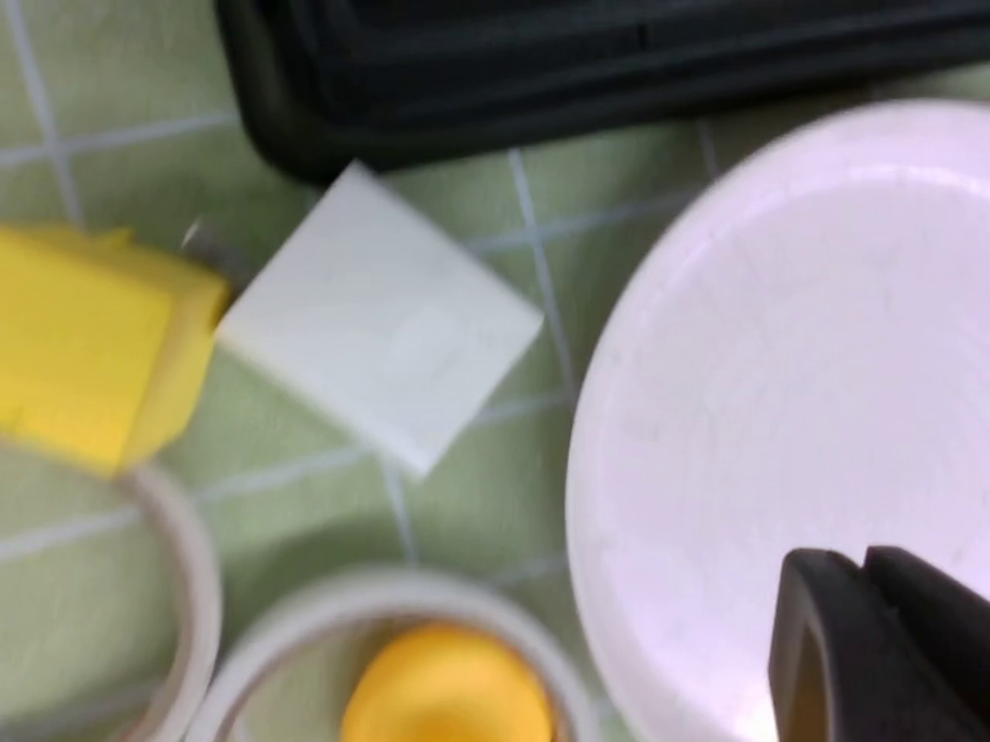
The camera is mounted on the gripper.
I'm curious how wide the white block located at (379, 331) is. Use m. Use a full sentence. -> The white block located at (379, 331) has a width of 0.059 m.
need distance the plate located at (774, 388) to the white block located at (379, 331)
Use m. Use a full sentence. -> Measured point to point, the plate and the white block located at (379, 331) are 0.111 m apart.
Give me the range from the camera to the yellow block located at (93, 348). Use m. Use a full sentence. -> The yellow block located at (93, 348) lies at roughly 0.181 m from the camera.
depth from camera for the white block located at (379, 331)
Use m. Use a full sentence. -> The white block located at (379, 331) appears at a camera distance of 0.217 m.
